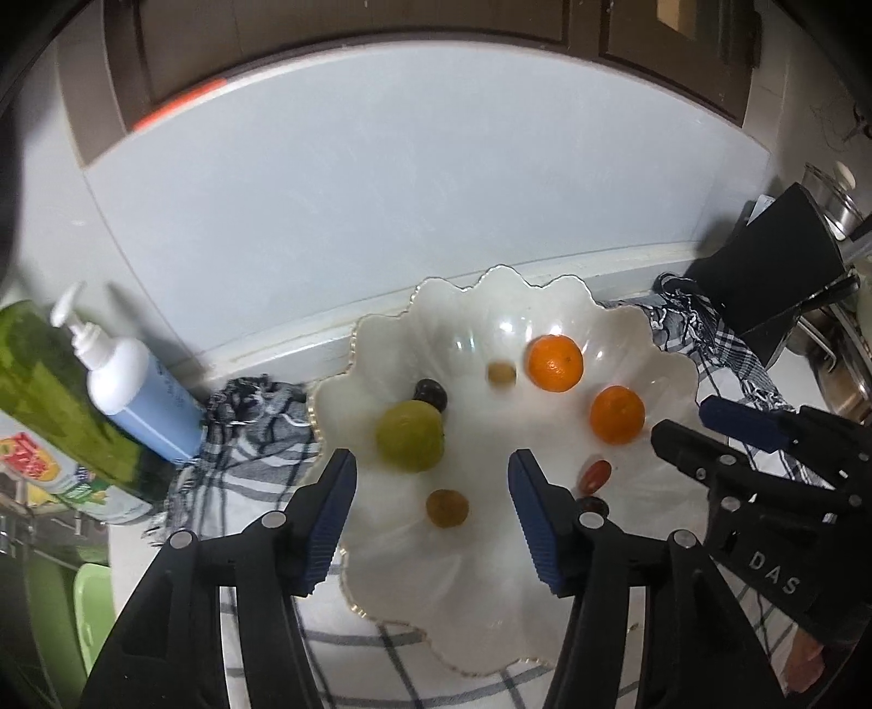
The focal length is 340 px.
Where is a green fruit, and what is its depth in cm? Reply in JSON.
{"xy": [410, 439], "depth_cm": 20.8}
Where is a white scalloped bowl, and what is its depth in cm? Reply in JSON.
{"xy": [464, 584], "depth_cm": 17.9}
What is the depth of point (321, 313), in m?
0.261
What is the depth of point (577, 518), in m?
0.076
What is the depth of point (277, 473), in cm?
23.4
